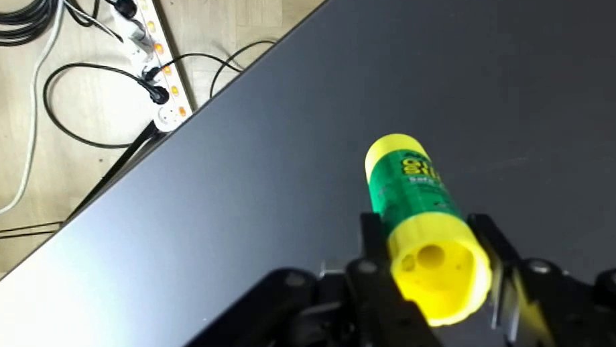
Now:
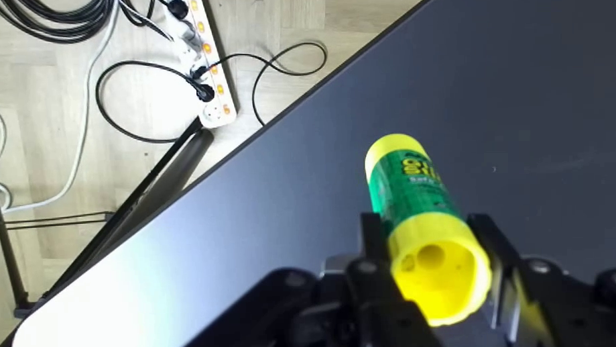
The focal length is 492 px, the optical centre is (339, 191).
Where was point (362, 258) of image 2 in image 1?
on the gripper
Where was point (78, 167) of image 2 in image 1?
[29, 175]
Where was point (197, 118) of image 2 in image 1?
[152, 122]
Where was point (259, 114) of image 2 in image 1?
hidden
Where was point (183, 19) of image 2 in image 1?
[132, 18]
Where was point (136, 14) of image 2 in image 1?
[81, 14]
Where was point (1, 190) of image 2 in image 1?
out of view
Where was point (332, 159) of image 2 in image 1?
[248, 166]
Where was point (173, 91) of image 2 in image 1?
[126, 94]
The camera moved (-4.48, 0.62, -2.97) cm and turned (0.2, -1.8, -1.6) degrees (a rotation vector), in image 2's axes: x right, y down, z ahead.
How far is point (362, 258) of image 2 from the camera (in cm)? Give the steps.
In image 1: it moves with the camera, so can't triangulate
Depth ~ 13.2 cm
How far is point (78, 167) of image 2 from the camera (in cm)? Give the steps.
In image 1: (29, 175)
Lens distortion: small
With the camera's turn undone = (29, 175) rotated by (-0.2, 1.8, 1.6) degrees = (51, 169)
Shift in x = 51 - 78 = -27 px
Pixels from centre = 51 - 339 = -288 px
Depth = (focal length * move right - pixels from centre * move ahead) / shift = (492 * (-4.48) - (-288) * (-2.97)) / (-27) = (-2204.16 - 855.36) / (-27) = -3059.52 / (-27) = 113.3 cm
